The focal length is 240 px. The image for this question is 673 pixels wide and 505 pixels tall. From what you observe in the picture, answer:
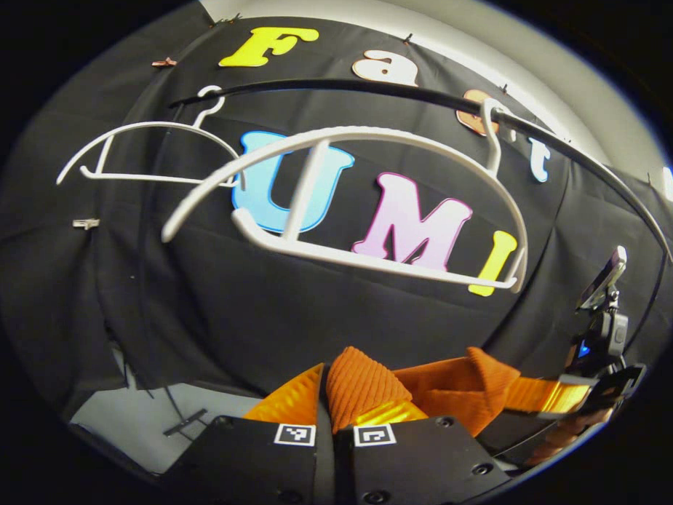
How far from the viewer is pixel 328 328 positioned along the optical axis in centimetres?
73.1

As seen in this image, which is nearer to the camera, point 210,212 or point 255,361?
point 210,212

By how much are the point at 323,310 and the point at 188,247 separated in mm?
493

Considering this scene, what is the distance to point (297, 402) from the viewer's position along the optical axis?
85mm

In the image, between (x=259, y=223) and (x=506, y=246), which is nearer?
(x=259, y=223)

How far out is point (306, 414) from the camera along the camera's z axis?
76 millimetres

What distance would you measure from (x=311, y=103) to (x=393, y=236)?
1.786 ft

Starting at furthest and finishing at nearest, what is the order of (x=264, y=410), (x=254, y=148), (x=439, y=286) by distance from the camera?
1. (x=439, y=286)
2. (x=254, y=148)
3. (x=264, y=410)

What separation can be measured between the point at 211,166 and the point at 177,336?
2.449ft

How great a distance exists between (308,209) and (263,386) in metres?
0.844

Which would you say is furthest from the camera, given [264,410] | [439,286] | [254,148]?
[439,286]

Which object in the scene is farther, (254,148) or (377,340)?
(377,340)

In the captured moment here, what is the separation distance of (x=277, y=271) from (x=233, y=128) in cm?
52.6

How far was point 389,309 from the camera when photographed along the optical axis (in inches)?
28.71

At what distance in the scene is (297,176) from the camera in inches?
24.65

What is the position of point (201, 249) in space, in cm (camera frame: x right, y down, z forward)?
(-41.7, -1.2, 63.6)

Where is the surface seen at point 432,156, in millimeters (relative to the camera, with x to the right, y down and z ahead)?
(308, -352, 646)

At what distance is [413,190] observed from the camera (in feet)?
2.156

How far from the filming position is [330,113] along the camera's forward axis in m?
0.600

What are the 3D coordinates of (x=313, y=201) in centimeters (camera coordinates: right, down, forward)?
(-6.4, -16.7, 64.8)

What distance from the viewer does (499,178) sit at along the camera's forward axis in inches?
26.55

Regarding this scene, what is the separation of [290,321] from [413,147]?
2.459ft

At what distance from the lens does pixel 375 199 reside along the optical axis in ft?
2.184
